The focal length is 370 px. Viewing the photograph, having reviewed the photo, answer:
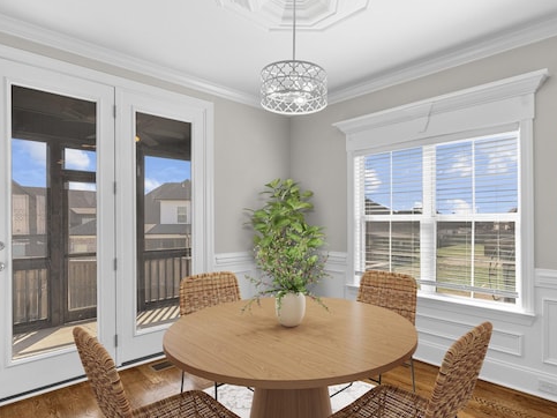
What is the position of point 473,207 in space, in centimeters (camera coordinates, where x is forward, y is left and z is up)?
(305, -167, 1)

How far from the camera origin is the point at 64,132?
321 centimetres

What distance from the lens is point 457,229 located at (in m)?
3.16

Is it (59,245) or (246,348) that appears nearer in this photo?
(246,348)

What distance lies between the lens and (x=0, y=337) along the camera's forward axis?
9.37 feet

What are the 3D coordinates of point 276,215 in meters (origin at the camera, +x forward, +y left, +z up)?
(4.19, 0.02, -0.07)

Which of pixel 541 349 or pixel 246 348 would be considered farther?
pixel 541 349

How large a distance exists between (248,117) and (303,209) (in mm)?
1266

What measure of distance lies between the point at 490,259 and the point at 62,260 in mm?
3508

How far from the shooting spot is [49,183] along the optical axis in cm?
310

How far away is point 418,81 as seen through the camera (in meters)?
3.46

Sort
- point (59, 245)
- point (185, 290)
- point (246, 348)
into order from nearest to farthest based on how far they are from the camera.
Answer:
point (246, 348) < point (185, 290) < point (59, 245)

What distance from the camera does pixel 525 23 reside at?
264 centimetres

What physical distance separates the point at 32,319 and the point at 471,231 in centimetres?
360

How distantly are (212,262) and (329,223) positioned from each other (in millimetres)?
1379

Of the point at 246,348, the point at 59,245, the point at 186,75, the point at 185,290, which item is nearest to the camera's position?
the point at 246,348

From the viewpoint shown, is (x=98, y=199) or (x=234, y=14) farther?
(x=98, y=199)

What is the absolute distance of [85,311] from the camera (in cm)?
325

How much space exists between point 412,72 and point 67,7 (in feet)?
9.18

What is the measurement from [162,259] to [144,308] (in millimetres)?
486

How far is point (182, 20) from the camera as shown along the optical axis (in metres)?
2.83

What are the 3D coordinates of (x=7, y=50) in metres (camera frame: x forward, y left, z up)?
(2.93, 1.96, 1.15)

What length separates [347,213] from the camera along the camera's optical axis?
4.07 m
